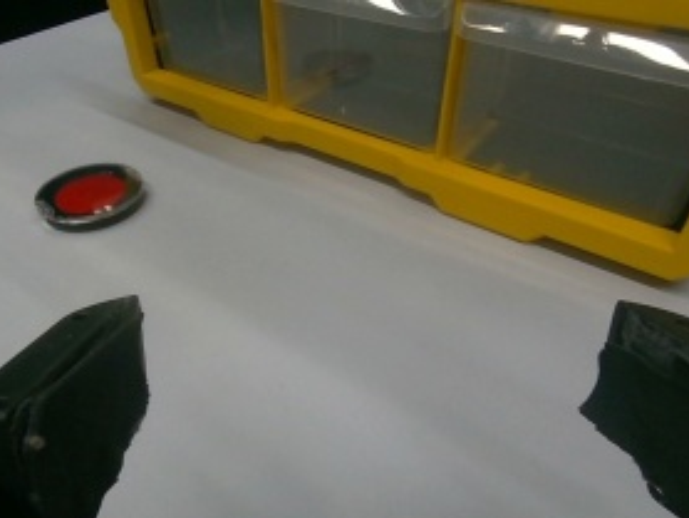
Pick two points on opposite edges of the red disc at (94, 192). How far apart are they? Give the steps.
Actual size ≈ 4.0 cm
Opposite edges: (55, 203), (125, 185)
Size in the image = √((125 − 55)² + (203 − 185)²) = 72 px
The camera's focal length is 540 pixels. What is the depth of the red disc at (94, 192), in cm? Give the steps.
Depth = focal length × actual size / size in the image = 540 × 4.0 / 72 = 30.0 cm
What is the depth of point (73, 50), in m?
0.52
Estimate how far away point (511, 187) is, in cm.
27.3
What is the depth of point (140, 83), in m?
0.41
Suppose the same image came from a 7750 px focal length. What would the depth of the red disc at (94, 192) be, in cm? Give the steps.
Depth = focal length × actual size / size in the image = 7750 × 4.0 / 72 = 430.6 cm
